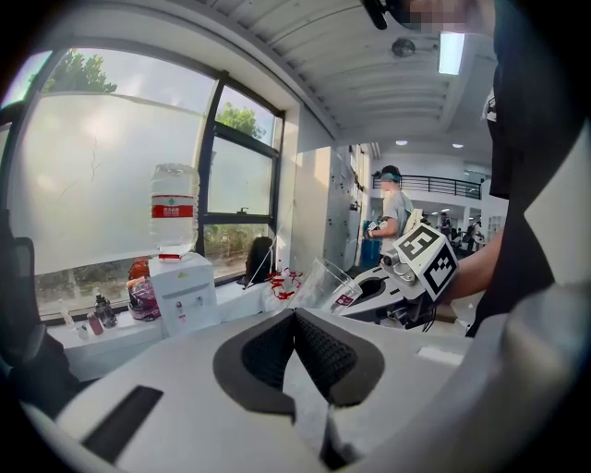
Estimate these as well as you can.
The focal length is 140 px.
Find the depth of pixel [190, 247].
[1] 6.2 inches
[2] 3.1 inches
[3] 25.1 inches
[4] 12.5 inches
[3]
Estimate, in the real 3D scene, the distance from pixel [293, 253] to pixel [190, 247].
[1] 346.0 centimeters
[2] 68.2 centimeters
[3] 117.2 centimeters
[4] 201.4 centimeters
[3]
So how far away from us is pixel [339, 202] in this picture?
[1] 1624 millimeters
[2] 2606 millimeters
[1]
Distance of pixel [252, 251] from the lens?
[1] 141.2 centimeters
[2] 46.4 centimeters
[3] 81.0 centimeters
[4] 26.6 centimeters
[1]
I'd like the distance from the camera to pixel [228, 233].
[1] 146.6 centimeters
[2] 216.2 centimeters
[1]
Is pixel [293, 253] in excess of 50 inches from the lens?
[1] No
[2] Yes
[2]
